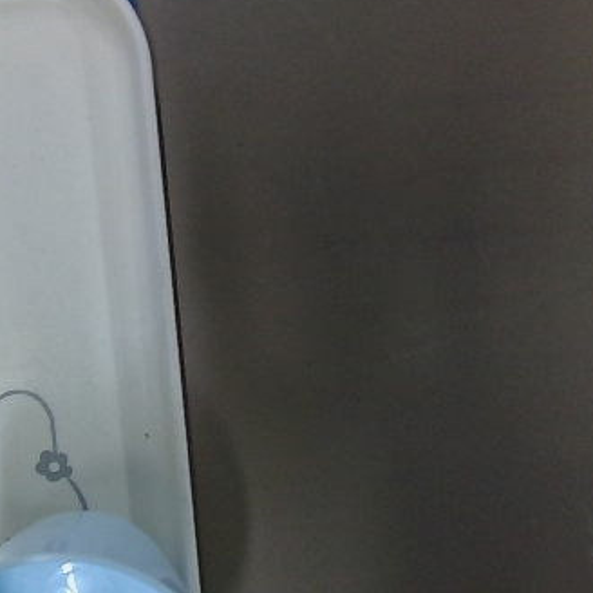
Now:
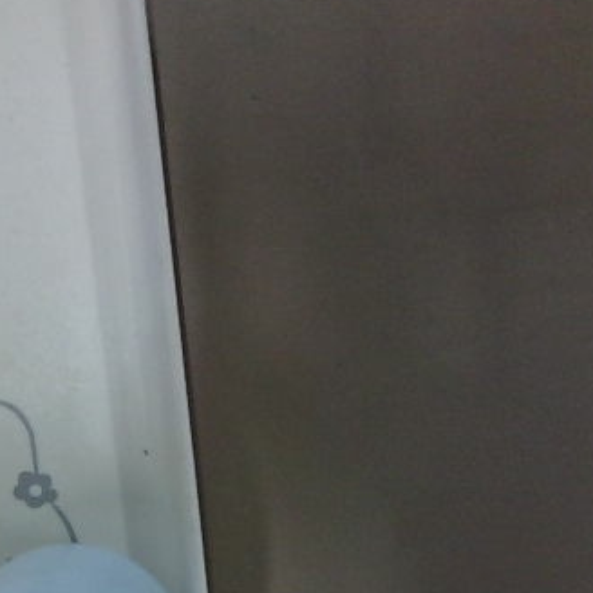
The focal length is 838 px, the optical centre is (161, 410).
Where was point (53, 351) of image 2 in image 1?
[71, 350]
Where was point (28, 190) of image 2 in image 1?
[53, 218]
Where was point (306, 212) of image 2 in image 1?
[281, 238]
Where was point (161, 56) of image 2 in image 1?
[163, 111]
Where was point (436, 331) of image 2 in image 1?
[388, 337]
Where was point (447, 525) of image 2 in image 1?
[399, 500]
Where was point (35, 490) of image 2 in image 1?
[53, 467]
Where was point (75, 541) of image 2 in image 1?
[86, 509]
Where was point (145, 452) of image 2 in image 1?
[146, 435]
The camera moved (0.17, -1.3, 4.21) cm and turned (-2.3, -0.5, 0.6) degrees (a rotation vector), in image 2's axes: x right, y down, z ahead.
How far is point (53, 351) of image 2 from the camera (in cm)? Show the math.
Match in image 1: (71, 350)
Lens distortion: small
Corrected for the turn = (71, 350) rotated by (2.3, 0.5, -0.6) degrees = (77, 317)
Shift in y = 317 - 351 = -34 px
Pixels from centre = 317 - 410 = -93 px
Depth = (focal length * move down - pixels from centre * move ahead) / shift = (838 * (-1.3) - (-93) * 4.21) / (-34) = (-1089.4 - (-391.53)) / (-34) = -697.87 / (-34) = 20.5 cm
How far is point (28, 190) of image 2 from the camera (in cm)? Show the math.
Match in image 1: (53, 218)
Lens distortion: small
Corrected for the turn = (53, 218) rotated by (2.3, 0.5, -0.6) degrees = (57, 184)
Shift in x = 57 - 28 = 29 px
Pixels from centre = 57 - 161 = -104 px
Depth = (focal length * move right - pixels from centre * move ahead) / shift = (838 * 0.17 - (-104) * 4.21) / 29 = (142.46 - (-437.84)) / 29 = 580.3 / 29 = 20.0 cm
